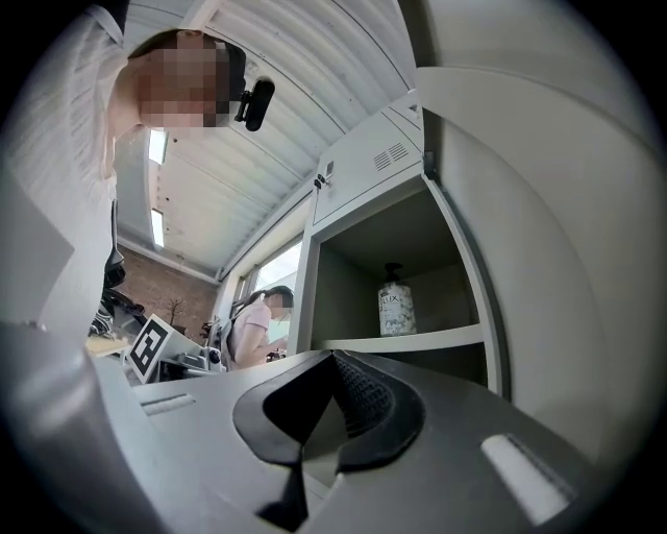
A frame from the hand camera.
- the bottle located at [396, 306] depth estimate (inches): 10
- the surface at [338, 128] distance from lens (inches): 47
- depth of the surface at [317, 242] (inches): 14
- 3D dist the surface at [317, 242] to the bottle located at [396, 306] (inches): 8
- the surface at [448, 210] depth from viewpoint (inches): 6
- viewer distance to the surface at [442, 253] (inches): 16
